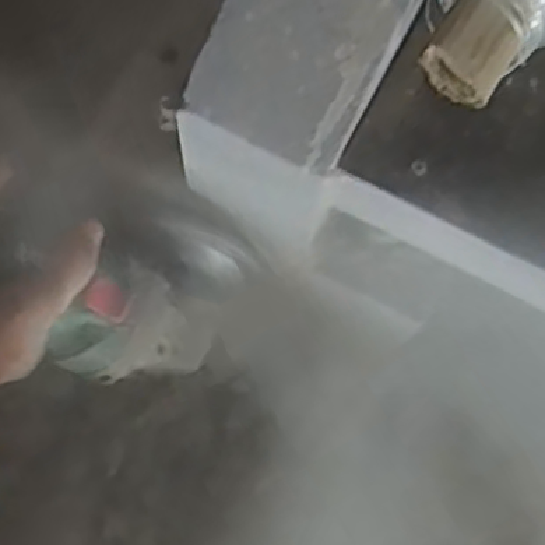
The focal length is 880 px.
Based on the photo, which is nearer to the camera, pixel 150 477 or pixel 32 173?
pixel 32 173

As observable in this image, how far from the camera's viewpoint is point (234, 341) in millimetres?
635

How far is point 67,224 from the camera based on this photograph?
0.493 meters

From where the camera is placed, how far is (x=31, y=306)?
1.513 ft

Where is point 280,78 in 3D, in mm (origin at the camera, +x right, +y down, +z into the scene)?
(4, -94, 427)

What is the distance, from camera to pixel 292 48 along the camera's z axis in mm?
424

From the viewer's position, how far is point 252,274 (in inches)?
22.04

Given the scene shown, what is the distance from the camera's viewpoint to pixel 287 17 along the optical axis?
1.383ft

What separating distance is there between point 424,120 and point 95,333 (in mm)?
217

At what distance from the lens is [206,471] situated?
2.050ft

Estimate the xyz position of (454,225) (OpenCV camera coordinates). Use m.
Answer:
(0.090, -0.023, 0.436)

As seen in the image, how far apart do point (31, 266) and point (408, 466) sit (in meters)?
0.309

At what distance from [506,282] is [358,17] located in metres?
0.152

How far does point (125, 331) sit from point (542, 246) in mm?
233

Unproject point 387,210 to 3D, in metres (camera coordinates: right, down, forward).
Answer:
(0.058, -0.031, 0.443)

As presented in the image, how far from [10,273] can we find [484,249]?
9.66 inches

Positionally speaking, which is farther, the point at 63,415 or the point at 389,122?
the point at 63,415

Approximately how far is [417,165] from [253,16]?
10.9cm

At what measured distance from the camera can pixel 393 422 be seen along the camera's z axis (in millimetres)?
630

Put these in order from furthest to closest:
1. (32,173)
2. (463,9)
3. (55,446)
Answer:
1. (55,446)
2. (32,173)
3. (463,9)

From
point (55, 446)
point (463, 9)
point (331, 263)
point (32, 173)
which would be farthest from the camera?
point (55, 446)

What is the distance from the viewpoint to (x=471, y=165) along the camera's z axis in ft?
1.453

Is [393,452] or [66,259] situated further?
[393,452]
